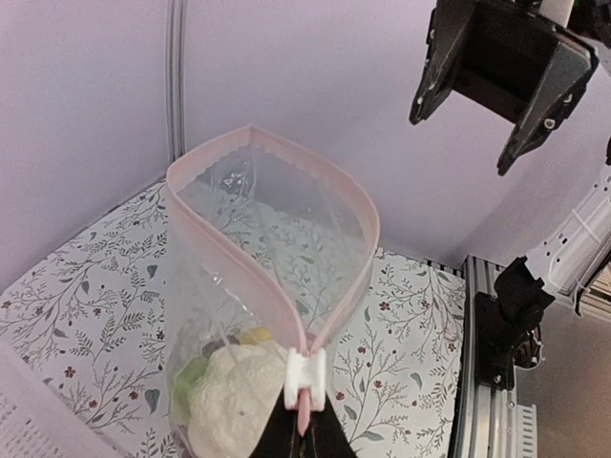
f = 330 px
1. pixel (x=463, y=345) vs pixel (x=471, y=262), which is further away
pixel (x=471, y=262)
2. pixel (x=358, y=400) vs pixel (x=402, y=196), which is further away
pixel (x=402, y=196)
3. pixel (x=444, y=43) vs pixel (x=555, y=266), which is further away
pixel (x=555, y=266)
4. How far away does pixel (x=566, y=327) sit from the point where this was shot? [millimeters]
484 millimetres
